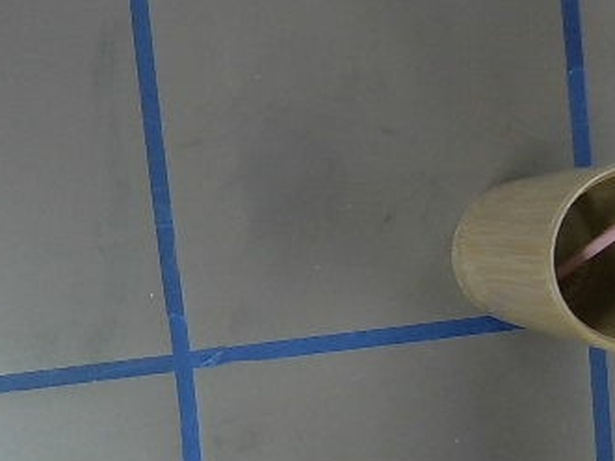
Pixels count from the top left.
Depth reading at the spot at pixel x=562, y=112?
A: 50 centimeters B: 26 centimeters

A: 50 centimeters

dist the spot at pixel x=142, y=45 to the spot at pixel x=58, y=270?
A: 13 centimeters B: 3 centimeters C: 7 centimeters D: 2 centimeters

A: 13 centimeters

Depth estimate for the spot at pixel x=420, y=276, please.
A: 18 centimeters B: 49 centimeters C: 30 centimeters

B: 49 centimeters

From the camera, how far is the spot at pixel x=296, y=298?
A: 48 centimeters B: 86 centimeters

A: 48 centimeters

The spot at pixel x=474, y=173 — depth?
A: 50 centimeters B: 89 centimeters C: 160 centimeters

A: 50 centimeters

